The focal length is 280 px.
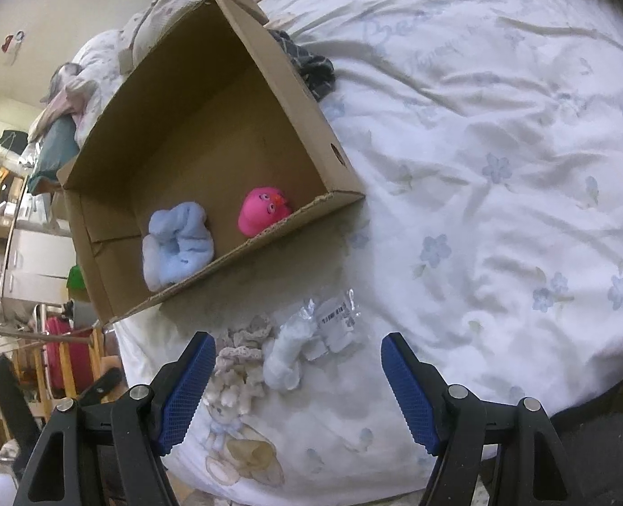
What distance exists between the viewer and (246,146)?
0.812 feet

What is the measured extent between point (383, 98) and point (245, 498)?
1.390 feet

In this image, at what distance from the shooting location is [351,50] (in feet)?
0.774

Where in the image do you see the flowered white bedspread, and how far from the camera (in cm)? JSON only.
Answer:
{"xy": [505, 133], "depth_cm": 14.9}

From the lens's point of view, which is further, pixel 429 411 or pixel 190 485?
pixel 190 485

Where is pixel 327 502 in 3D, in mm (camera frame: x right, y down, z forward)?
(18, 230, 178)

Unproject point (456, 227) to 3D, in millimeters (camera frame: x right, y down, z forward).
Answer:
(97, -18, 168)

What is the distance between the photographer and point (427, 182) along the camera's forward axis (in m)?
0.181

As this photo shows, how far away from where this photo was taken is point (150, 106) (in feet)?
0.702

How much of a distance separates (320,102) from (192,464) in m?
0.441

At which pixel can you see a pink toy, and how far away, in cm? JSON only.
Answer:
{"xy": [262, 210], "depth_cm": 20.8}

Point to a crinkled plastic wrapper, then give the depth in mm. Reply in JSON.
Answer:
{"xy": [298, 350], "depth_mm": 173}

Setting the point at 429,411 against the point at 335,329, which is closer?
the point at 429,411

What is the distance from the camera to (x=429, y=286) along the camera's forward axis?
0.172 meters

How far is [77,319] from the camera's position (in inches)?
51.39

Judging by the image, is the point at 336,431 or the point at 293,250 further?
the point at 293,250

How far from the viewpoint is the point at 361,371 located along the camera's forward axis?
182mm

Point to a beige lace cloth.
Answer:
(237,350)

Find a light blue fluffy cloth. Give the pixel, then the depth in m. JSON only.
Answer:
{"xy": [179, 246], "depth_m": 0.265}

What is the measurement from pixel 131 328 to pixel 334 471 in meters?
0.351

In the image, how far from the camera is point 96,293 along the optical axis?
23.8 cm

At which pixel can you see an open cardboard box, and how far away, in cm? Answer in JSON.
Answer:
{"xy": [194, 88], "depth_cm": 22.7}

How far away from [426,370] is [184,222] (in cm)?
24.0
